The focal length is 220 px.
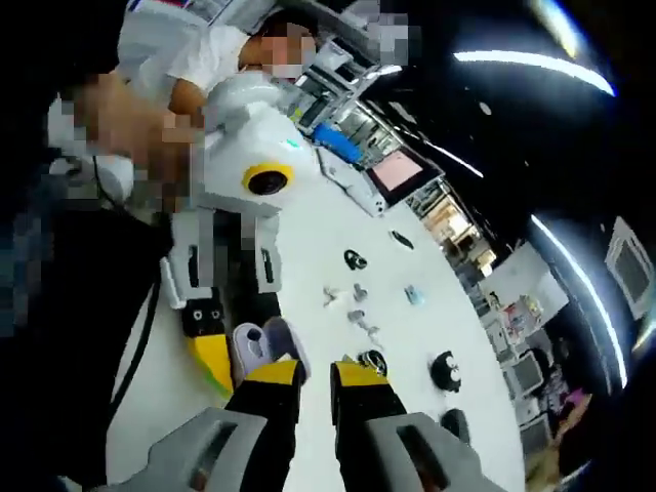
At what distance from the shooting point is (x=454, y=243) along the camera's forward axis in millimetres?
5007

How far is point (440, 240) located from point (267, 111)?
20.265ft

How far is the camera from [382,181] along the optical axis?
0.76 meters

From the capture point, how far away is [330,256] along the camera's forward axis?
0.32 metres

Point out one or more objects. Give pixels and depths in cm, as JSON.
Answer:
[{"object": "case", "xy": [251, 349], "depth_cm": 11.9}]

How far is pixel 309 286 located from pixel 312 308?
29 mm

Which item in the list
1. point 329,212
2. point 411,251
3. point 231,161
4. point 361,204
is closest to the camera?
point 231,161

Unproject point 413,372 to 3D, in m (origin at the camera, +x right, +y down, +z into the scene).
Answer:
(0.132, 0.159, 0.256)

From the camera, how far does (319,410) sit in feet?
0.48

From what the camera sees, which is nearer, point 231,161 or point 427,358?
point 231,161

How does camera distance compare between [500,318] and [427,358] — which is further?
[500,318]

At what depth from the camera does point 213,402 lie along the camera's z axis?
4.21 inches

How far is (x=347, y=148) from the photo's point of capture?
103.3 cm

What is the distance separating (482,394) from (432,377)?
0.30 m

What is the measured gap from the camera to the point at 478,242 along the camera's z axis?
457.1 centimetres

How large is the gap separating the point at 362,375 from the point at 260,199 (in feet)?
0.38

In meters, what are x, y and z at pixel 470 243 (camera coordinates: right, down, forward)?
(3.991, -0.440, 4.719)

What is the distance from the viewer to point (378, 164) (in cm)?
85.8
